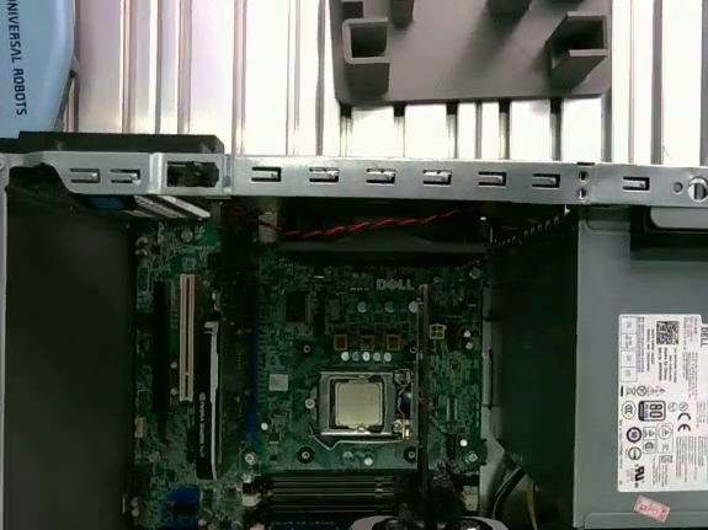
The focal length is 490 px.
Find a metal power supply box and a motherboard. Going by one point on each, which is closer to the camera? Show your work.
Metal power supply box: pixel (617, 349), depth ≈ 21.1 cm
Motherboard: pixel (283, 378), depth ≈ 34.4 cm
Compare the depths: 21.1 < 34.4
Closer: metal power supply box
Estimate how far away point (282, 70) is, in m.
0.357
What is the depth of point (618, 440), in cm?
21.1
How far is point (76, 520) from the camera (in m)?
0.269
